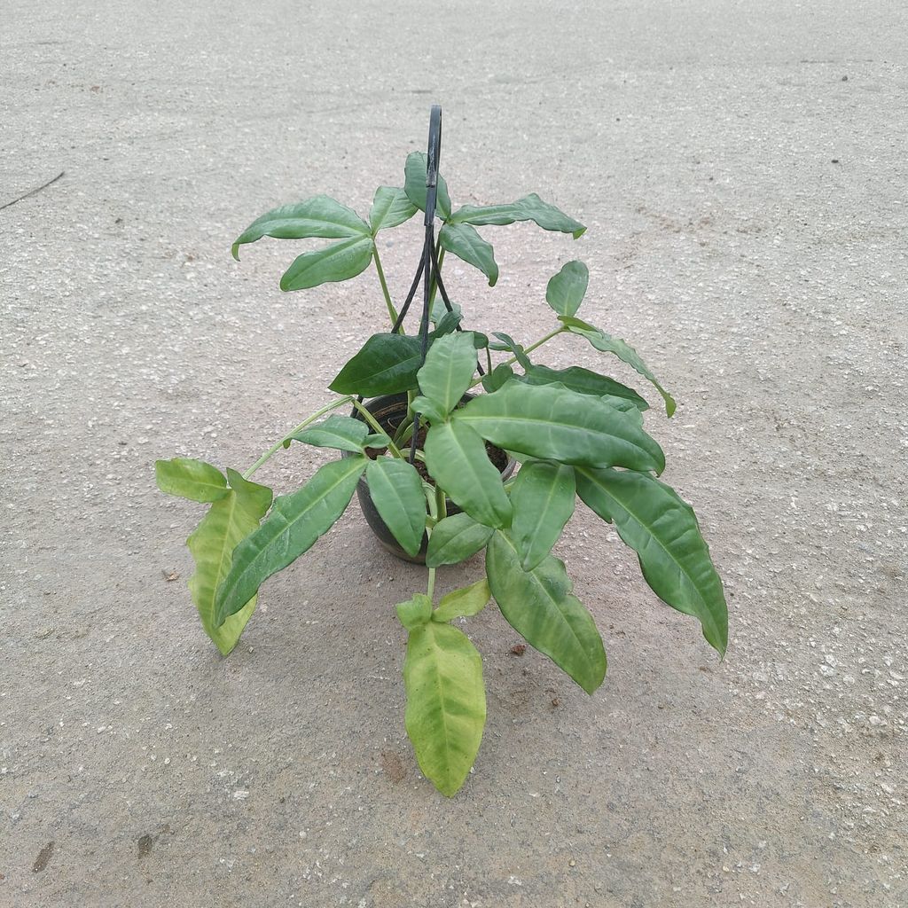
Looking at this photo, is the black plastic pot or the green leaf at x=560, y=426 farther from where the picture was taken? Answer in a sentence.
Of the black plastic pot and the green leaf at x=560, y=426, the more distant from the viewpoint is the black plastic pot.
Q: distance between the plant stem at x=293, y=432 and the yellow-green leaf at x=221, y=553 (mm)? No need to be exact. Answer in a sentence.
The plant stem at x=293, y=432 and the yellow-green leaf at x=221, y=553 sit about 130 mm from each other.
Who is nearer to the camera, the surface at x=810, y=540 or the plant stem at x=293, y=432? Answer in a sentence.
Looking at the surface at x=810, y=540 and the plant stem at x=293, y=432, what sits nearer the lens is the plant stem at x=293, y=432.
Based on this photo, what's the distance between the green leaf at x=560, y=426 and the black hanging wire at x=427, y=265 (mm)? No need to be exact. Answer in a sentence.
Between the green leaf at x=560, y=426 and the black hanging wire at x=427, y=265, the distance is 201 mm.
What's the camera's distance to the black hanging wire (mm)? No need to be exact. Answer in a sentence.
The scene depth at the black hanging wire is 1096 mm.
Could you estimate how far the yellow-green leaf at x=221, y=553 is from the camera (mm)? No need to be exact. Answer in a sentence.
The camera is separated from the yellow-green leaf at x=221, y=553 by 1145 mm.
